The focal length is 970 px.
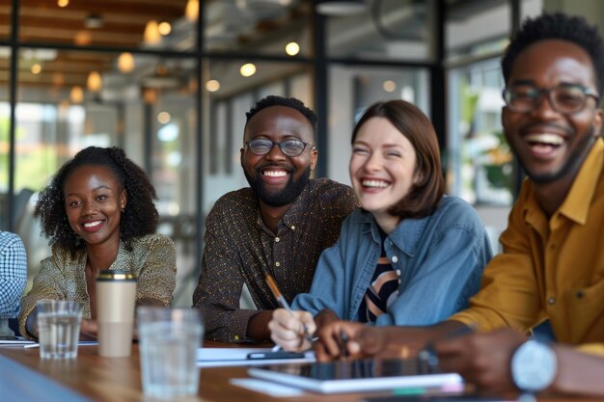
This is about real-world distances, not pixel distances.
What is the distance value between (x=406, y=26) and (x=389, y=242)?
5.55 meters

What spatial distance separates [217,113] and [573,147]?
17.6 feet

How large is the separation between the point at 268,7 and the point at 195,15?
55 cm

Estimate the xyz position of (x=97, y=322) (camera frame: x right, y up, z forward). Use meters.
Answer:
(-0.43, -0.26, 2.05)

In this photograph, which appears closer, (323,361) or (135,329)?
(323,361)

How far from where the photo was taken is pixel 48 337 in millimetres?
2037

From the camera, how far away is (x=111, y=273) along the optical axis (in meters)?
2.05

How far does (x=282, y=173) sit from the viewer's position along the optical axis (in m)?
2.82

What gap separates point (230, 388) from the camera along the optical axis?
4.82 feet

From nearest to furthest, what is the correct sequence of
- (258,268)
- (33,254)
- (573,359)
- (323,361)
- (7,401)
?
1. (573,359)
2. (323,361)
3. (7,401)
4. (258,268)
5. (33,254)

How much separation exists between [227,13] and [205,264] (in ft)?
14.7

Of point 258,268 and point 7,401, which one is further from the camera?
point 258,268

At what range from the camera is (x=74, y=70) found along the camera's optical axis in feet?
22.2

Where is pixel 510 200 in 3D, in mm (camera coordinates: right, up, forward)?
(1507, 7, 7000)

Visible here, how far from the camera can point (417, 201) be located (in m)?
2.22

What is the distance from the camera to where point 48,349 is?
2.04 m

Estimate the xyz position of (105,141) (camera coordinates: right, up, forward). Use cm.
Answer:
(-140, 43, 694)

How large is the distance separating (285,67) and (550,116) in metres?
5.50

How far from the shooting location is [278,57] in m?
7.11

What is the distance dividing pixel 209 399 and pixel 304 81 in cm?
597

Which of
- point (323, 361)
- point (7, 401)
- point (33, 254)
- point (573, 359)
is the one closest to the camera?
point (573, 359)

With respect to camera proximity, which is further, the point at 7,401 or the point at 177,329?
the point at 7,401

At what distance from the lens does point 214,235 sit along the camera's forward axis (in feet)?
9.50
